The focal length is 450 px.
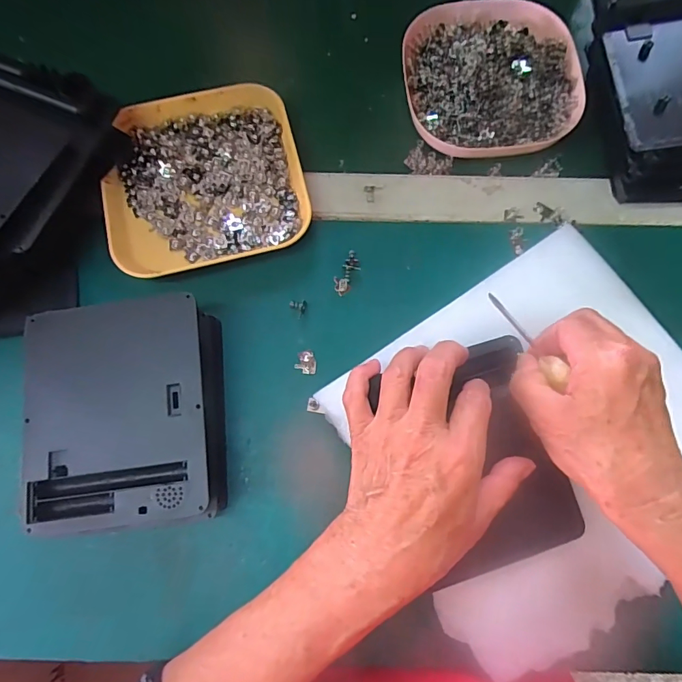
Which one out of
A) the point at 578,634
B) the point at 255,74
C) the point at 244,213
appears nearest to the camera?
the point at 578,634

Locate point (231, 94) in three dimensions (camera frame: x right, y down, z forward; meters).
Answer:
(-0.088, -0.197, 0.363)

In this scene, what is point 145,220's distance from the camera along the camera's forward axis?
34.1cm

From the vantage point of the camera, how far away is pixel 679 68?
0.290 m

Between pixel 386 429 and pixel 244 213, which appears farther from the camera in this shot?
pixel 244 213

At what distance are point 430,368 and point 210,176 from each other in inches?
8.97

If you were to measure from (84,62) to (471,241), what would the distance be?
370 millimetres

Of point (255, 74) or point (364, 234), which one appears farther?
point (255, 74)

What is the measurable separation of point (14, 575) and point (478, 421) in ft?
1.063

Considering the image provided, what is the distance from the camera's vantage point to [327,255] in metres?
0.337

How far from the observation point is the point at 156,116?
0.358m

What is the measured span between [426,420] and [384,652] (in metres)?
0.154

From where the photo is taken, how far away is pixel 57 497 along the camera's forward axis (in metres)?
0.275

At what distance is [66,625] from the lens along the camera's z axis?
0.295 metres

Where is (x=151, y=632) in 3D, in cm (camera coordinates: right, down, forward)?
(-11.8, 18.2, 28.3)

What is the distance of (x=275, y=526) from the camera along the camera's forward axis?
30.1 cm

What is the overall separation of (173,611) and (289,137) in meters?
0.339

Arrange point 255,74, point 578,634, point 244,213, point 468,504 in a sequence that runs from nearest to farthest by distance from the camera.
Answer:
1. point 468,504
2. point 578,634
3. point 244,213
4. point 255,74

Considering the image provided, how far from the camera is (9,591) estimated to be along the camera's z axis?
0.305 m

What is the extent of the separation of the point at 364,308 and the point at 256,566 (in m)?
0.190

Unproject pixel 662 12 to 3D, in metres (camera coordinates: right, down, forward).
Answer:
(0.210, -0.214, 0.295)

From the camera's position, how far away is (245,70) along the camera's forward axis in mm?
398
